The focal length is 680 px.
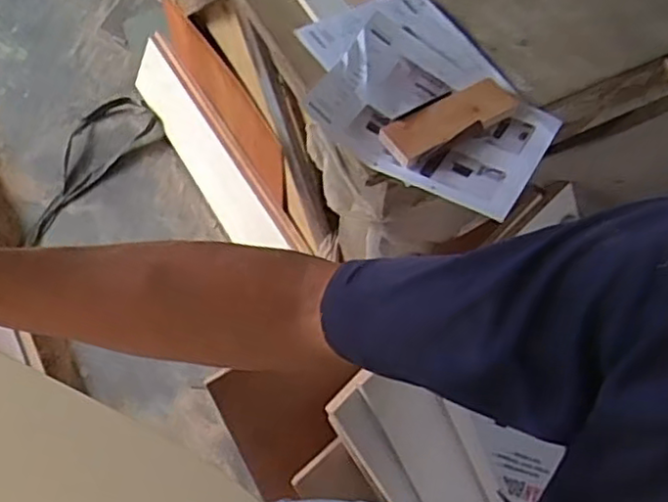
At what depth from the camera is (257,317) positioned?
0.420 meters

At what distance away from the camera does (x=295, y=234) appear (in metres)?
1.498

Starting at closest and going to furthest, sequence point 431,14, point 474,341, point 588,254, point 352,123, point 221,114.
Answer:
1. point 588,254
2. point 474,341
3. point 352,123
4. point 431,14
5. point 221,114

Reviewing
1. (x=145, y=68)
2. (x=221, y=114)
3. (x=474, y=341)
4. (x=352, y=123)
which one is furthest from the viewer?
(x=145, y=68)

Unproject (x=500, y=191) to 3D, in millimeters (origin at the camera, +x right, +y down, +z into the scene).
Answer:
(198, -71, 815)

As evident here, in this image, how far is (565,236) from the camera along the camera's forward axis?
32.2 cm

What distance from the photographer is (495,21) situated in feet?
3.133

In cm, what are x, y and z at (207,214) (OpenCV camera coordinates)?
(-32.1, -9.2, 171.6)

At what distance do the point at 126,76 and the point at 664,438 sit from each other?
6.173 feet

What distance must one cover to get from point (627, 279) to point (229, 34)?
1268mm

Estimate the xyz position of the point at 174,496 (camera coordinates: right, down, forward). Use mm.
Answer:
(-200, 308, 840)

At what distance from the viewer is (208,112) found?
165.2 centimetres

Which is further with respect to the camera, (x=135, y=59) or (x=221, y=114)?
(x=135, y=59)

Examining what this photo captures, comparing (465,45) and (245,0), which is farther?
(245,0)

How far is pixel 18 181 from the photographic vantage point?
1744mm

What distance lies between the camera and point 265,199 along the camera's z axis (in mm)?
1537

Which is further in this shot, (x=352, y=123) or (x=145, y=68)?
(x=145, y=68)

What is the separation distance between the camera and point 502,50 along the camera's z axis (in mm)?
945

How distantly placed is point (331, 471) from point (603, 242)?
2.779 feet

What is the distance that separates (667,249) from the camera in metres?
0.272

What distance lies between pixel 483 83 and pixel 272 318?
1.878 feet

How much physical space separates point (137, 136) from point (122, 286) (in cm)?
147.9

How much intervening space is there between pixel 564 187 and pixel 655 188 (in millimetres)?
217
